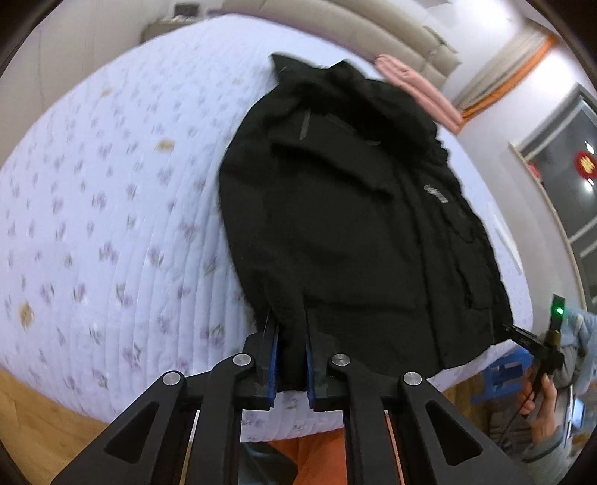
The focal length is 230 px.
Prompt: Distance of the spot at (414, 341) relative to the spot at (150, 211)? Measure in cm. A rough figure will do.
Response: Roughly 27 cm

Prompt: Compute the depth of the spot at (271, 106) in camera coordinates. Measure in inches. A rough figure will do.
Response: Roughly 9 in

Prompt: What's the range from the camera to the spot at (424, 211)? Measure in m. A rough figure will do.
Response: Roughly 0.31 m

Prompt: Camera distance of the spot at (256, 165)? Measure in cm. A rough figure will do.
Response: Roughly 20 cm

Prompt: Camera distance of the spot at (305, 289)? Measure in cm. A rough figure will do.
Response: Roughly 17 cm

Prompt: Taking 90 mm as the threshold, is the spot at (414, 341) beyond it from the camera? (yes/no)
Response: Yes

